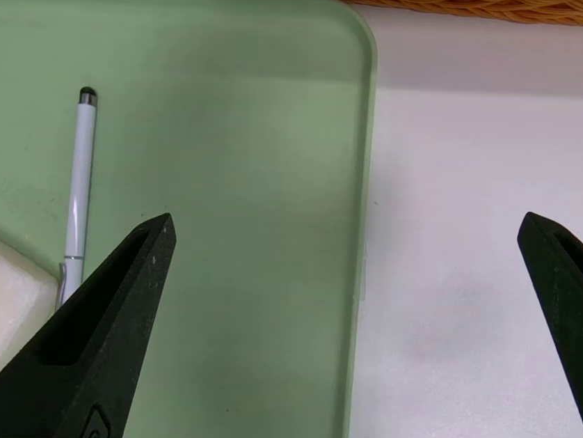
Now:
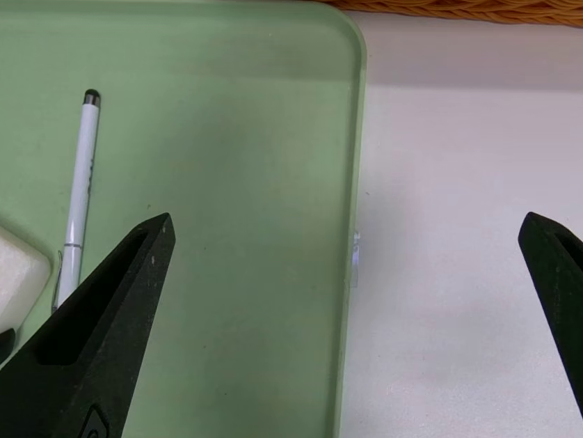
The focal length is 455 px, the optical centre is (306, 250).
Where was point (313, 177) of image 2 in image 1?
[318, 183]
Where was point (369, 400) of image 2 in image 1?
[375, 413]
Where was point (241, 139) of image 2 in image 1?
[242, 141]
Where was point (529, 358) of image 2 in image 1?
[535, 371]
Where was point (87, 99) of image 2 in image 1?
[82, 98]
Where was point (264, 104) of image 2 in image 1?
[266, 104]
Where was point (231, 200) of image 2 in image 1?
[232, 207]
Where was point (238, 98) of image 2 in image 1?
[239, 97]
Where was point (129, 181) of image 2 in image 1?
[123, 185]
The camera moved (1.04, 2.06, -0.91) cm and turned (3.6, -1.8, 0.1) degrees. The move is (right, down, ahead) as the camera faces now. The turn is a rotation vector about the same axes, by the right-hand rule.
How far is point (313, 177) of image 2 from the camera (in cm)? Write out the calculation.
Match in image 1: (318, 183)
Lens distortion: small
Corrected for the turn = (318, 183) rotated by (-3.6, 1.8, -0.1) degrees = (332, 212)
Shift in y = 212 - 177 = 35 px
Pixels from centre = 212 - 250 = -38 px
Depth = (focal length · move down - pixels from centre · move ahead) / shift = (455 · 2.06 - (-38) · (-0.91)) / 35 = (937.3 - 34.58) / 35 = 902.72 / 35 = 25.8 cm
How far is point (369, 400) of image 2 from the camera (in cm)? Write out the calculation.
Match in image 1: (375, 413)
Lens distortion: small
Corrected for the turn = (375, 413) rotated by (-3.6, 1.8, -0.1) degrees = (392, 447)
Shift in y = 447 - 400 = 47 px
Pixels from centre = 447 - 250 = 197 px
Depth = (focal length · move down - pixels from centre · move ahead) / shift = (455 · 2.06 - 197 · (-0.91)) / 47 = (937.3 - (-179.27)) / 47 = 1116.57 / 47 = 23.8 cm
